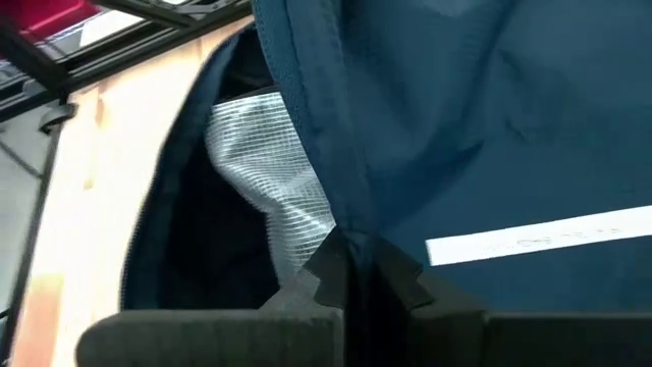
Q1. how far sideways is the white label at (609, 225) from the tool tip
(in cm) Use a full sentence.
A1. The horizontal offset in the image from the tool tip to the white label at (609, 225) is 12.7 centimetres to the right.

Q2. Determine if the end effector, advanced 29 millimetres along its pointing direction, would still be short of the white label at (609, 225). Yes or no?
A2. Yes.

